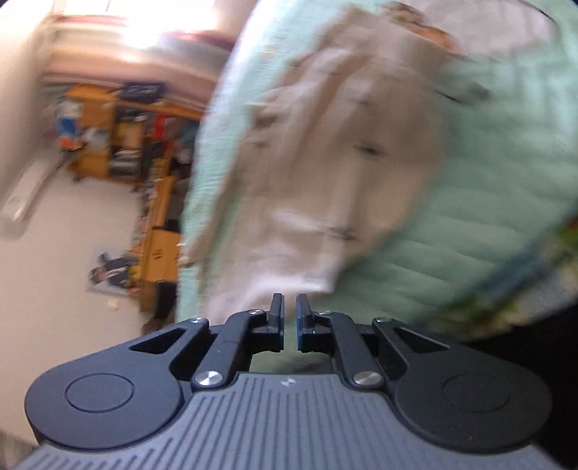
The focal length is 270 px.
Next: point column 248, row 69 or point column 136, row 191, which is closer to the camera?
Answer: Point column 248, row 69
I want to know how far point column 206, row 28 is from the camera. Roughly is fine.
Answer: 6 ft
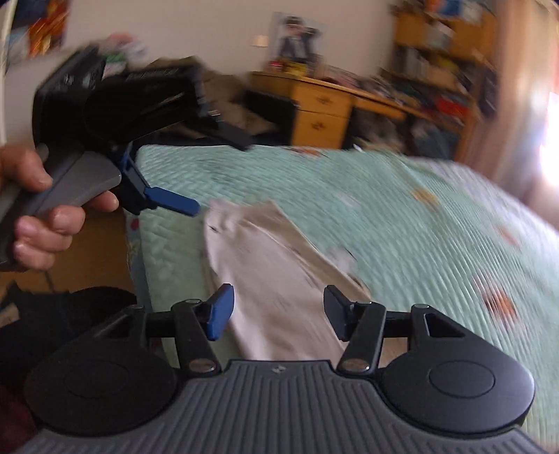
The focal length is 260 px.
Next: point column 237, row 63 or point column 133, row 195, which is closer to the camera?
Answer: Point column 133, row 195
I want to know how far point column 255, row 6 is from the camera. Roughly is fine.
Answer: 4 ft
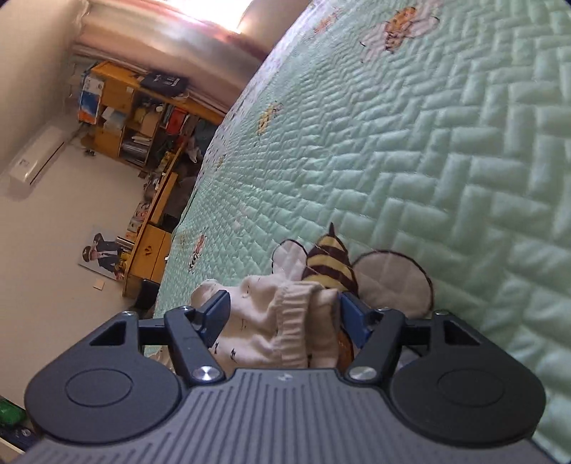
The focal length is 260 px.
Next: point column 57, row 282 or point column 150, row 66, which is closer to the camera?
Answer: Point column 57, row 282
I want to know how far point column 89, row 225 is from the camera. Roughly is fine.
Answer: 7 ft
